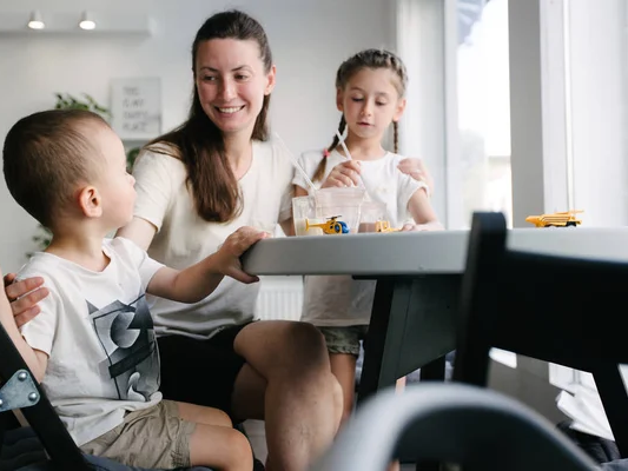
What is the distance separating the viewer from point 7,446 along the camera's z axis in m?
1.11

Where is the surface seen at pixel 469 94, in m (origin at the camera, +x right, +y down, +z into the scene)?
(0.77, -0.70, 3.68)

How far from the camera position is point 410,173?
1832 mm

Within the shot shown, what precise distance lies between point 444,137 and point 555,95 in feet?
6.66

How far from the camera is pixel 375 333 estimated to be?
1055 mm

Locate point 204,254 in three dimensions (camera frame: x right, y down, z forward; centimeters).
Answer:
(-24, 4, 161)

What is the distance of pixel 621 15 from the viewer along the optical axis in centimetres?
219

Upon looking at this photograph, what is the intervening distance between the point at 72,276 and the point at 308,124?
13.5ft

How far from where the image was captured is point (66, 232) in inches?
47.8

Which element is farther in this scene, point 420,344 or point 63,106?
point 63,106

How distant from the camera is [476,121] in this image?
11.5ft

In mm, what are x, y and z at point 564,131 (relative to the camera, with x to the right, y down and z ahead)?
(788, -328, 2337)

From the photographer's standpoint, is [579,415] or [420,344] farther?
[579,415]

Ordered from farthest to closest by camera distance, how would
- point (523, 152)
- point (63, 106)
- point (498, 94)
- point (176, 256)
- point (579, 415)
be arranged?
1. point (63, 106)
2. point (498, 94)
3. point (523, 152)
4. point (579, 415)
5. point (176, 256)

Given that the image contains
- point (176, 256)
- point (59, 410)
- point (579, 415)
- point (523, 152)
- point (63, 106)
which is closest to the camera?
point (59, 410)

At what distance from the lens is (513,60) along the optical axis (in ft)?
8.16

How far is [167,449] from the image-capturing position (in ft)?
3.37

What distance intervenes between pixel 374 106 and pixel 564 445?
66.7 inches

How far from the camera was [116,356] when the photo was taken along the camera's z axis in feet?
3.68

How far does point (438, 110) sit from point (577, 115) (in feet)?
7.02

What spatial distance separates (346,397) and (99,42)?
14.0 ft

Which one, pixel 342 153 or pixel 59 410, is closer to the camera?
pixel 59 410

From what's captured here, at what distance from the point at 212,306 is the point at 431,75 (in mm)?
3208
